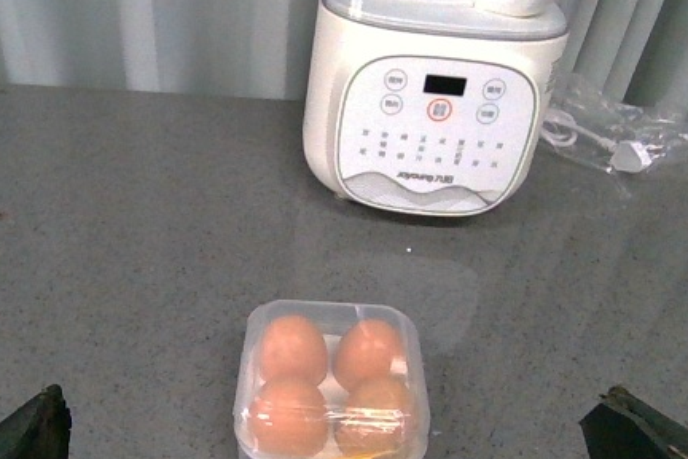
I need to move sideways to line up with the white kitchen machine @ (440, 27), and the move is five inches right.
The egg @ (292, 346) sits fourteen inches from the camera.
The forward distance from the fingertips along the gripper's axis to the box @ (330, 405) is seven inches.
With respect to the fingers, the box is located on the right.
